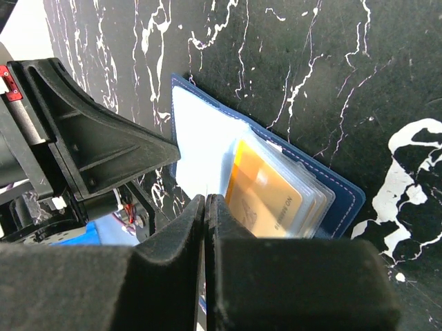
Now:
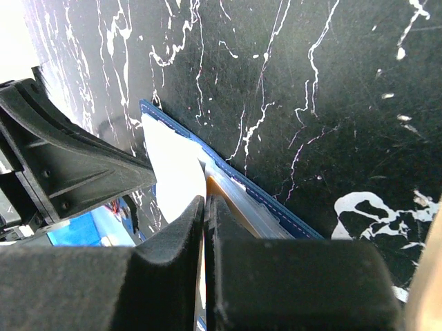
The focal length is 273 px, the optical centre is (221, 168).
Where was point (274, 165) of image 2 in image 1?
[321, 119]
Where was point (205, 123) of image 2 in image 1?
[245, 95]
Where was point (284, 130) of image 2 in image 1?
[333, 79]
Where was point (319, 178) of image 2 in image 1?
[371, 119]
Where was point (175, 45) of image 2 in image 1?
[217, 25]
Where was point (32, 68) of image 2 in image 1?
hidden
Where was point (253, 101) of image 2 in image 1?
[300, 59]
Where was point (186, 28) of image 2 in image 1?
[231, 5]
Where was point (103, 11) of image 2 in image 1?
[141, 11]
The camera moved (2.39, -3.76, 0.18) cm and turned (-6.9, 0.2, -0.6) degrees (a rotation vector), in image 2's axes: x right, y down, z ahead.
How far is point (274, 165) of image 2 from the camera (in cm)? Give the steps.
Same point in image 1: (321, 119)
Lens distortion: small
With the camera's turn undone = (321, 119) rotated by (6.9, -0.2, 0.6) degrees = (324, 85)
Shift in y = 85 − 165 = -80 px
Pixels from centre = 85 − 168 = -83 px
Depth = (focal length × move down − pixels from centre × move ahead) / shift = (273 × (-3.76) − (-83) × 0.18) / (-80) = (-1026.48 − (-14.94)) / (-80) = -1011.54 / (-80) = 12.6 cm
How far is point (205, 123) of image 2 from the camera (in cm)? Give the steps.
Same point in image 1: (245, 95)
Lens distortion: small
With the camera's turn undone = (245, 95) rotated by (6.9, -0.2, 0.6) degrees = (246, 59)
Shift in y = 59 − 123 = -64 px
Pixels from centre = 59 − 168 = -109 px
Depth = (focal length × move down − pixels from centre × move ahead) / shift = (273 × (-3.76) − (-109) × 0.18) / (-64) = (-1026.48 − (-19.62)) / (-64) = -1006.86 / (-64) = 15.7 cm
